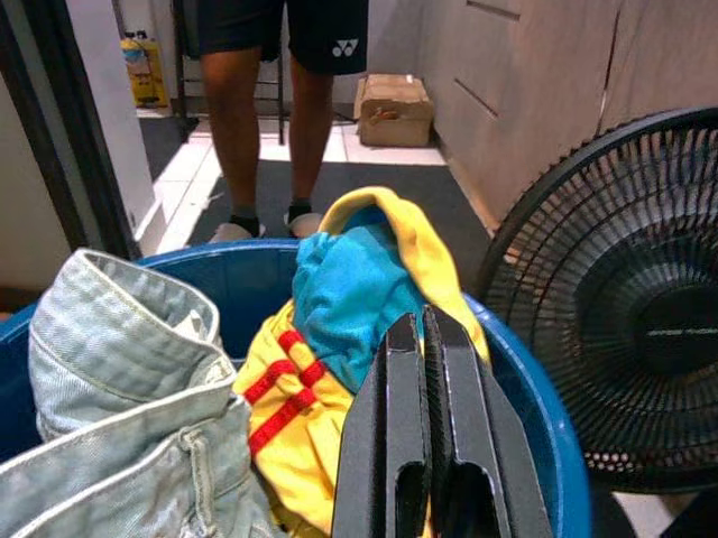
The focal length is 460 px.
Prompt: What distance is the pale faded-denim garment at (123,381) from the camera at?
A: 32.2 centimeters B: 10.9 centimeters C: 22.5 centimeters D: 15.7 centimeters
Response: C

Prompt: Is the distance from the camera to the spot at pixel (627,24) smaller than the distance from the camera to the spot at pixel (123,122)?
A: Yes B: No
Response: A

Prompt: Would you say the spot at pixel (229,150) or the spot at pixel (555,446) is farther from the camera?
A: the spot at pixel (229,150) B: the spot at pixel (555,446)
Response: A

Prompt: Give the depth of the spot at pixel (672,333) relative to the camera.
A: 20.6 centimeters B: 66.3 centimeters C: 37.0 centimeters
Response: C

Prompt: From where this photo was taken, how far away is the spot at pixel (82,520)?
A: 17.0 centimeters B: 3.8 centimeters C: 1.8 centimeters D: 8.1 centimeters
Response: A

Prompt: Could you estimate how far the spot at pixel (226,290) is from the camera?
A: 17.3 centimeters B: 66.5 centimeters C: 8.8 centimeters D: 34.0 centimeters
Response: D

